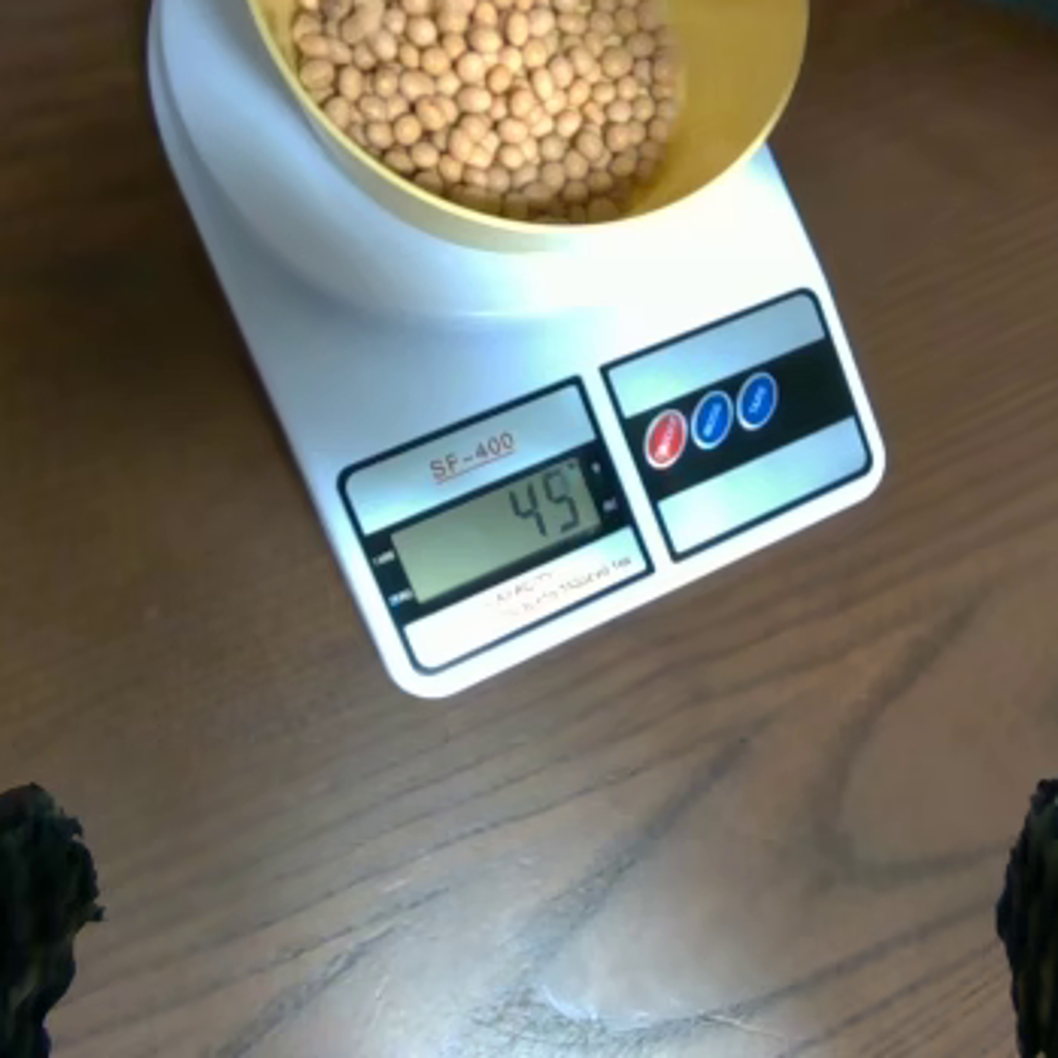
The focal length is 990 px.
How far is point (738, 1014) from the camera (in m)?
0.27
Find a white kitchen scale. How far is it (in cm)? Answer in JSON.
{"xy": [577, 416], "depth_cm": 25.4}
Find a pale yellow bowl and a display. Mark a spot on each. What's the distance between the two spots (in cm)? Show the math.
Pale yellow bowl: at (732, 83), depth ≈ 22.8 cm
Display: at (516, 522), depth ≈ 25.0 cm
Difference in the image plane ≈ 11.4 cm
Depth difference = 25.0 − 22.8 = 2.2 cm
Distance = √(difference in the image plane² + depth difference²) = √(11.4² + 2.2²) = 11.6 cm
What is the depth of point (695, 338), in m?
0.26
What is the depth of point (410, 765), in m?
0.26
